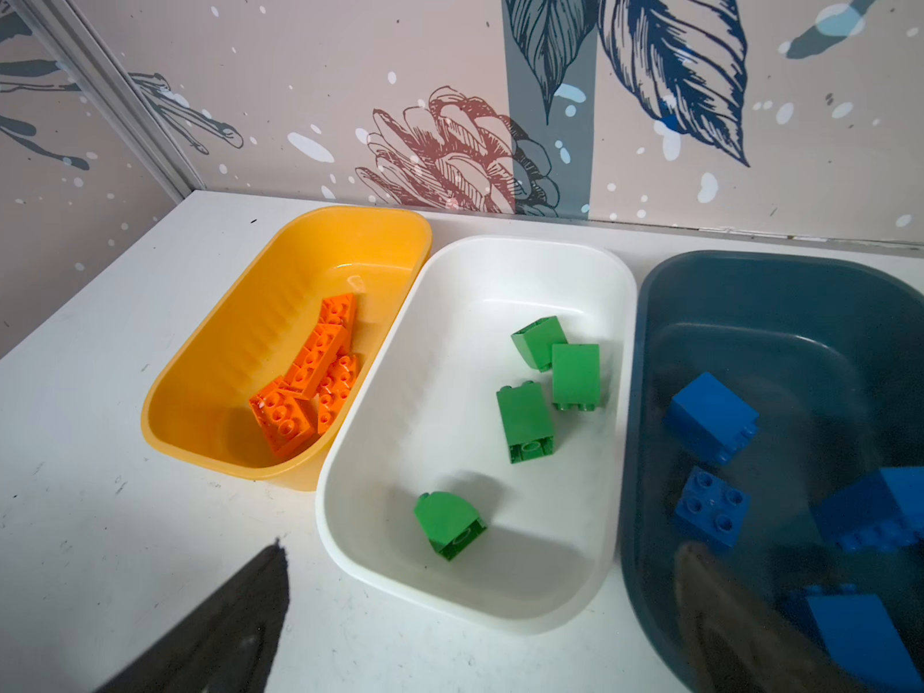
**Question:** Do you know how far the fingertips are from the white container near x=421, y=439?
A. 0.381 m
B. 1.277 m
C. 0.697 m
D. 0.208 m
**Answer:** D

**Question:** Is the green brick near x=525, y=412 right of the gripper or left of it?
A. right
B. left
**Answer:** A

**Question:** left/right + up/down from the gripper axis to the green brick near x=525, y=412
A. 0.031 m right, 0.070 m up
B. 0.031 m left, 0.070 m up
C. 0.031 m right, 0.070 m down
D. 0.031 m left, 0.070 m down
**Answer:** C

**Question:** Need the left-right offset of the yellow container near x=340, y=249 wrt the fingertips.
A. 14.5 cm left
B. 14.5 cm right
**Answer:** A

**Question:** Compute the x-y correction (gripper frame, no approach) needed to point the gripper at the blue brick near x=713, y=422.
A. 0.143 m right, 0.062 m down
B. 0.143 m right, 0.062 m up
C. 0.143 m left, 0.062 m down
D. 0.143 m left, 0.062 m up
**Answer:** A

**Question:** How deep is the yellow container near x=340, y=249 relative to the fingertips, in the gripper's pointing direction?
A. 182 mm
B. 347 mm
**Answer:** B

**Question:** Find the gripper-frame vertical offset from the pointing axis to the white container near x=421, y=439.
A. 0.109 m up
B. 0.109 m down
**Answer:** B

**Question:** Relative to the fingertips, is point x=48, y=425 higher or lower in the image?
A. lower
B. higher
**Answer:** B

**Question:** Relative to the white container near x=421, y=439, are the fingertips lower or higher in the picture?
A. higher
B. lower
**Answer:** B

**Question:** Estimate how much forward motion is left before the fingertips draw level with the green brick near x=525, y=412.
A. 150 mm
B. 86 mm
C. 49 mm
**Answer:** A

